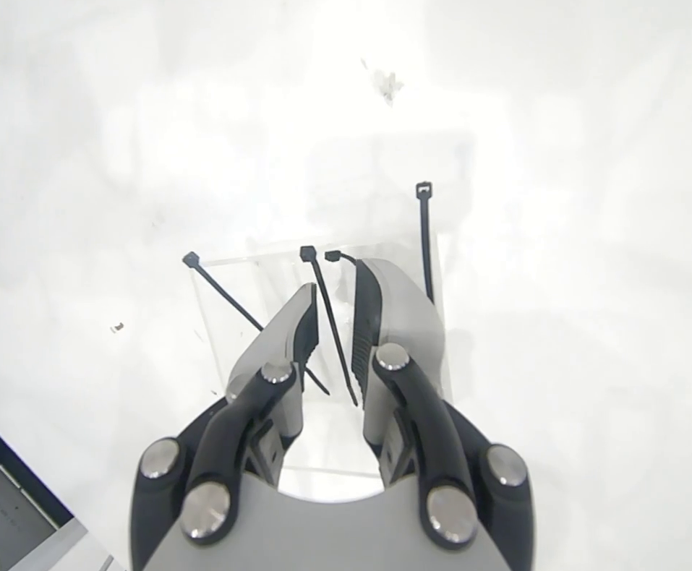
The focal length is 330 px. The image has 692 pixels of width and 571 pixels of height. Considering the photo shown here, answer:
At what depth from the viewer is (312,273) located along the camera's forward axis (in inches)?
6.11

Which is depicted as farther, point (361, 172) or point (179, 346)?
point (179, 346)

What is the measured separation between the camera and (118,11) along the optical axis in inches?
5.72

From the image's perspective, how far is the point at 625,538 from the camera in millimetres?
149

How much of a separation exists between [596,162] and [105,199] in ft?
0.761

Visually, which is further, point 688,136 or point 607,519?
point 607,519

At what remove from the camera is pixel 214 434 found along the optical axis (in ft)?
0.230

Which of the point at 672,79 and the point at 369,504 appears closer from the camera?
the point at 369,504

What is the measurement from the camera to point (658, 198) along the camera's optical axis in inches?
4.54

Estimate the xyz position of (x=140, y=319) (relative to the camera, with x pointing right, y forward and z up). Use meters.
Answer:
(-0.127, 0.192, -0.021)

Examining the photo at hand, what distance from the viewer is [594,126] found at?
0.376ft

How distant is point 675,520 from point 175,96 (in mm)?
289

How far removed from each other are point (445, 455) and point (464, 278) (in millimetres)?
85

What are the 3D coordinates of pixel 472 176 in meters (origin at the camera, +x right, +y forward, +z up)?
(0.049, 0.127, 0.042)

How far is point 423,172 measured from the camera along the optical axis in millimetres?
131

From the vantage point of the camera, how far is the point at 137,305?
7.47 inches

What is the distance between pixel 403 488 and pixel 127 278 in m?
0.193
